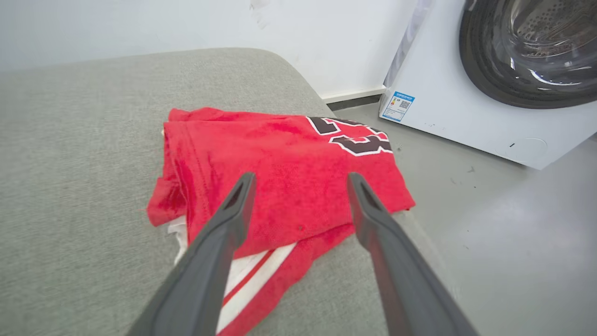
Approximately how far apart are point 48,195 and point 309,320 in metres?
0.22

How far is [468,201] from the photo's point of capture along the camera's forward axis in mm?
693

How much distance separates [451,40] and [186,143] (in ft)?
2.46

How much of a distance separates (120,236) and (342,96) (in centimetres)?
78.5

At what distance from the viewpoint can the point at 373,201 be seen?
88mm

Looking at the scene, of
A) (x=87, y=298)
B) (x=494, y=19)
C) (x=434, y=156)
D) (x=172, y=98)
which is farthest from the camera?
(x=434, y=156)

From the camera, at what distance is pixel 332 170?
19.5 centimetres

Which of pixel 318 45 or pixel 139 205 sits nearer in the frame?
pixel 139 205

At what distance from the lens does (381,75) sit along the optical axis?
843 mm

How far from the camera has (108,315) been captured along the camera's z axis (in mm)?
134

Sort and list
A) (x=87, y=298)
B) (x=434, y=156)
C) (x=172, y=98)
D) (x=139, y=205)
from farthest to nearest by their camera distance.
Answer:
(x=434, y=156), (x=172, y=98), (x=139, y=205), (x=87, y=298)

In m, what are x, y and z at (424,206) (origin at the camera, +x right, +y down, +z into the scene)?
(0.376, 0.126, 0.665)

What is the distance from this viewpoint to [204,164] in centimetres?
16.6

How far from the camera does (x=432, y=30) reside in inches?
24.12

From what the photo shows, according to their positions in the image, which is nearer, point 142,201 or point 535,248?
point 142,201

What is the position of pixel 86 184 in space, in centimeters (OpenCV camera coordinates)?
(-17.2, 1.7, 18.0)

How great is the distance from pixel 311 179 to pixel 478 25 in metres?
0.68

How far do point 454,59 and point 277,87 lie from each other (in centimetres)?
60.9

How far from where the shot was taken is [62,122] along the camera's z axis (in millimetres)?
217

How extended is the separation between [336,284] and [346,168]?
0.09 metres

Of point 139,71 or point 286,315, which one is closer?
point 286,315

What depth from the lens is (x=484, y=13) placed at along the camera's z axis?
1.741ft

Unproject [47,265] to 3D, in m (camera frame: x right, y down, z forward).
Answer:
(-0.166, 0.068, 0.141)
